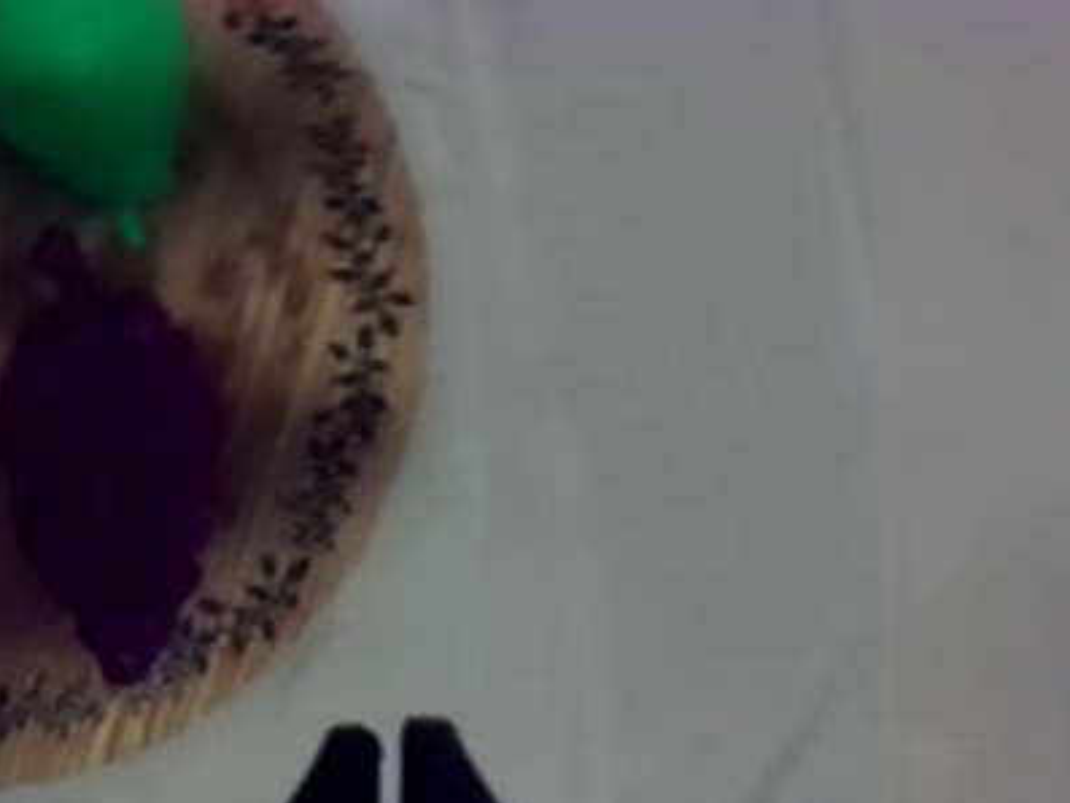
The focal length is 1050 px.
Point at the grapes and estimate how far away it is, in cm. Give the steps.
Pixel: (117, 475)
Edge pixels: (64, 610), (145, 299)
Apparent span = √((145 - 64)² + (610 - 299)²) = 321 px
Actual span ≈ 8.9 cm
Depth = focal length · actual span / apparent span = 1050 · 8.9 / 321 = 29.1 cm
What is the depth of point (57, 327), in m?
0.27
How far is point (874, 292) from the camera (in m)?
0.44
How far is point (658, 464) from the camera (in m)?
0.40
